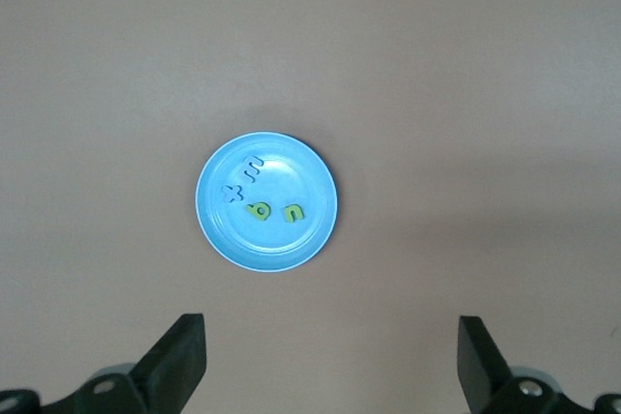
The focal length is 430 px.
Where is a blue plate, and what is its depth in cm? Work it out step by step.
Position in the image: (264, 195)
Edges: (195, 202), (336, 202)
Size in pixels = 336 − 195 = 141 px
Physical size ≈ 19.9 cm
Distance from the camera = focal length × physical size / size in pixels = 430 × 19.9 / 141 = 60.7 cm
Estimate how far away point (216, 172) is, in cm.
61.0
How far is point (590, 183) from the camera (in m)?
0.617
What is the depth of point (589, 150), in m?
0.611
